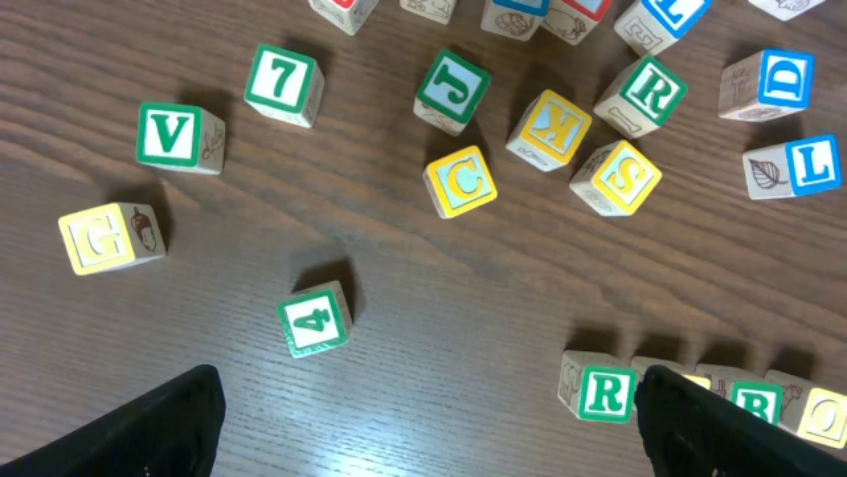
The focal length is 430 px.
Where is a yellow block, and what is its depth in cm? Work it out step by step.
Position in the image: (95, 233)
Opposite edges: (66, 248), (127, 231)
Size in pixels = sqrt((127 - 66)^2 + (248 - 231)^2) = 63 px
Physical size ≈ 3.0 cm
Depth = focal length * physical size / size in pixels = 430 * 3.0 / 63 = 20.5 cm
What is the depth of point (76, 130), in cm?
23.6
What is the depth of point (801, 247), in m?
0.269
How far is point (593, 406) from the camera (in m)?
0.231
